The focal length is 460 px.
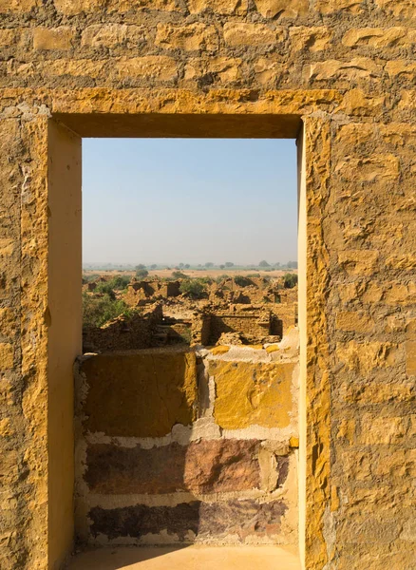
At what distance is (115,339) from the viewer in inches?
350

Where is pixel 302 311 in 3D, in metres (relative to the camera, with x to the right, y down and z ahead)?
(0.44, 0.12, 2.19)

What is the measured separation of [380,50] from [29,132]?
5.16 feet

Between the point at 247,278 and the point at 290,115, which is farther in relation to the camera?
the point at 247,278

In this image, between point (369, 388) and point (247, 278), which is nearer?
point (369, 388)

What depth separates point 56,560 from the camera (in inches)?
83.9

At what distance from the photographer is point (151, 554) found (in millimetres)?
2328

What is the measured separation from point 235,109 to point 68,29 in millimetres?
812

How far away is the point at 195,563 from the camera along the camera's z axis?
225 cm

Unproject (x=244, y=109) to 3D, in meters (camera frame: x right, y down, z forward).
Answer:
(0.16, -0.77, 2.04)

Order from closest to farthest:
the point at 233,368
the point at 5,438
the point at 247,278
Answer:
the point at 5,438, the point at 233,368, the point at 247,278

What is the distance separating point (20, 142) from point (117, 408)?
136 cm

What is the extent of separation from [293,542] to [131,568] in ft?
2.68

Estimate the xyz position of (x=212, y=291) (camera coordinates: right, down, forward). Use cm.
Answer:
(28, 40, 3000)

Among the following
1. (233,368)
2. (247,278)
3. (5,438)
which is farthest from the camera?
(247,278)

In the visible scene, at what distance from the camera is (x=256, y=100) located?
2.04 m

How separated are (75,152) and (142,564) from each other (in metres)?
2.10

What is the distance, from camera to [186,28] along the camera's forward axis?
2043 mm

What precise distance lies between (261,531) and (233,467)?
36cm

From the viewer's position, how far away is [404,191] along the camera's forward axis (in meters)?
2.04

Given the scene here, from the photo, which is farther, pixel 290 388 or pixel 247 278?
pixel 247 278

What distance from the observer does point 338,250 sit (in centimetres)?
205

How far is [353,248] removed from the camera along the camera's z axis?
6.73 feet
